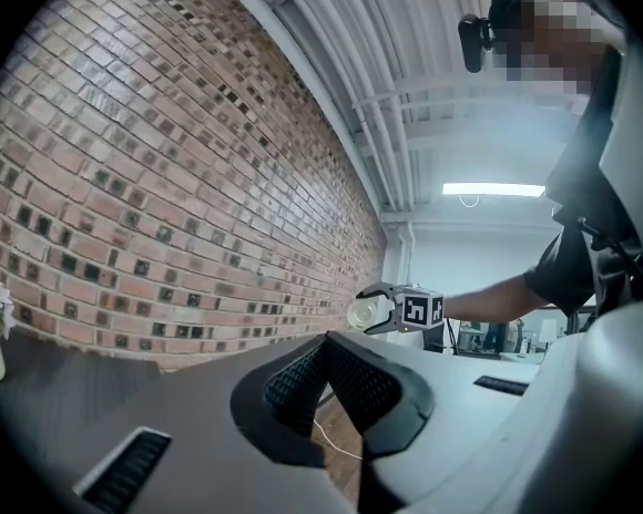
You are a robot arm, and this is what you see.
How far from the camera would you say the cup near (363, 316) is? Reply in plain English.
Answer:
It's about 41.3 cm away.
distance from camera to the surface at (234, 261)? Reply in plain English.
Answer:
It's roughly 63.3 cm from the lens.
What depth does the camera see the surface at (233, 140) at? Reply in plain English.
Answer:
I'd estimate 54.0 cm.
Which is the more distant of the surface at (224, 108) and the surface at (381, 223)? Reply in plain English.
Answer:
The surface at (381, 223) is the farther one.
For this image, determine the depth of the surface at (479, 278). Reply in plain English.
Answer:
Roughly 201.6 cm from the viewpoint.
